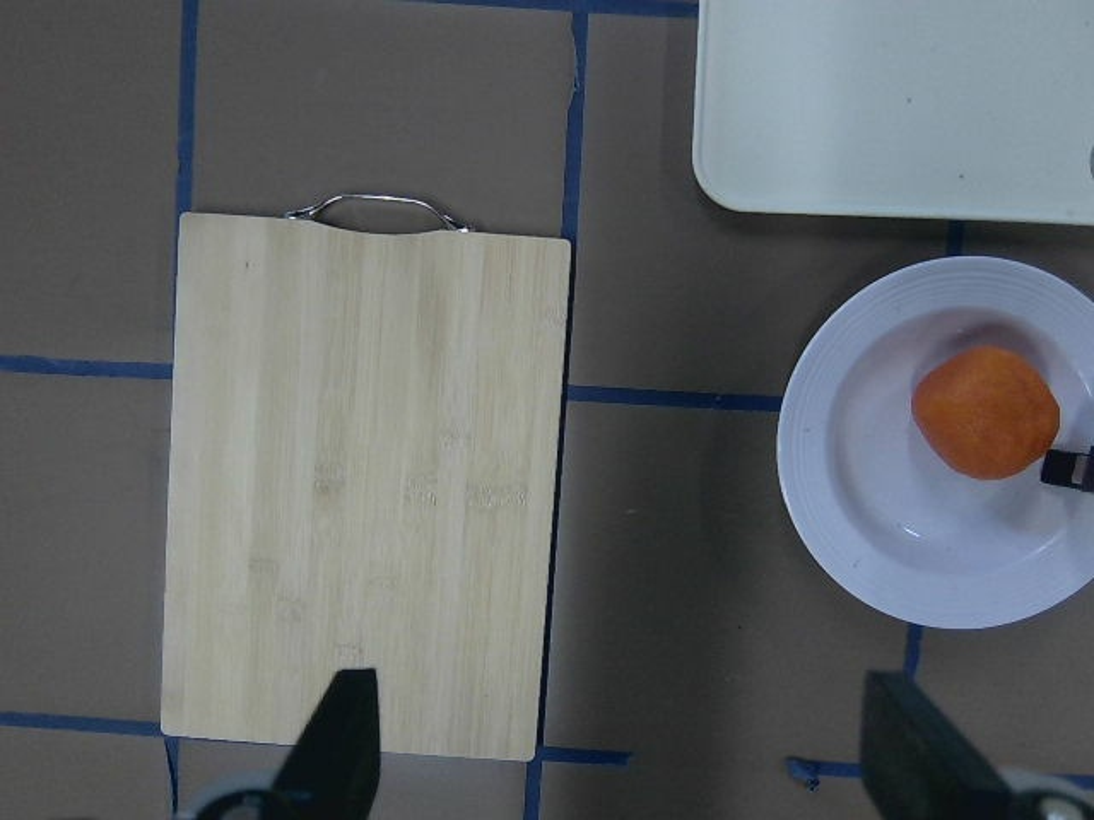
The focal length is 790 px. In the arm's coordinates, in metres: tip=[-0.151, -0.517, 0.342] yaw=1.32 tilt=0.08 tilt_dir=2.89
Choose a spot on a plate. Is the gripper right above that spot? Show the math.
Plate: at (932, 545)
Spot straight below the gripper: (575, 484)
Gap right in the image ~ 0.225 m
Gap up in the image ~ -0.043 m
Image right, in the arm's axes = (cos(yaw), sin(yaw)) = (cos(1.32), sin(1.32)) = (0.248, 0.969)
Image up, in the arm's axes = (-sin(yaw), cos(yaw)) = (-0.969, 0.248)
Move = gap right * image right + gap up * image up = 0.225 * (0.248, 0.969) + (-0.043) * (-0.969, 0.248) = (0.097, 0.207) m
New position = tip + move = (-0.151, -0.517) + (0.097, 0.207) = (-0.054, -0.310) m
Distance to move = sqrt(0.097**2 + 0.207**2) = 0.229 m
Lined up (within 0.02 m)? 0.229 >= 0.02, so no
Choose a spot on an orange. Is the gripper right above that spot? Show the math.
Orange: at (985, 409)
Spot straight below the gripper: (575, 484)
Gap right in the image ~ 0.233 m
Gap up in the image ~ 0.044 m
Image right, in the arm's axes = (cos(yaw), sin(yaw)) = (cos(1.32), sin(1.32)) = (0.248, 0.969)
Image up, in the arm's axes = (-sin(yaw), cos(yaw)) = (-0.969, 0.248)
Move = gap right * image right + gap up * image up = 0.233 * (0.248, 0.969) + 0.044 * (-0.969, 0.248) = (0.015, 0.237) m
New position = tip + move = (-0.151, -0.517) + (0.015, 0.237) = (-0.136, -0.280) m
Distance to move = sqrt(0.015**2 + 0.237**2) = 0.237 m
Lined up (within 0.02 m)? 0.237 >= 0.02, so no
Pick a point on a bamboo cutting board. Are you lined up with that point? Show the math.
Bamboo cutting board: at (370, 380)
Spot straight below the gripper: (575, 484)
Gap right in the image ~ -0.128 m
Gap up in the image ~ 0.069 m
Image right, in the arm's axes = (cos(yaw), sin(yaw)) = (cos(1.32), sin(1.32)) = (0.248, 0.969)
Image up, in the arm's axes = (-sin(yaw), cos(yaw)) = (-0.969, 0.248)
Move = gap right * image right + gap up * image up = -0.128 * (0.248, 0.969) + 0.069 * (-0.969, 0.248) = (-0.099, -0.107) m
New position = tip + move = (-0.151, -0.517) + (-0.099, -0.107) = (-0.250, -0.624) m
Distance to move = sqrt((-0.099)**2 + (-0.107)**2) = 0.146 m
Lined up (within 0.02 m)? 0.146 >= 0.02, so no
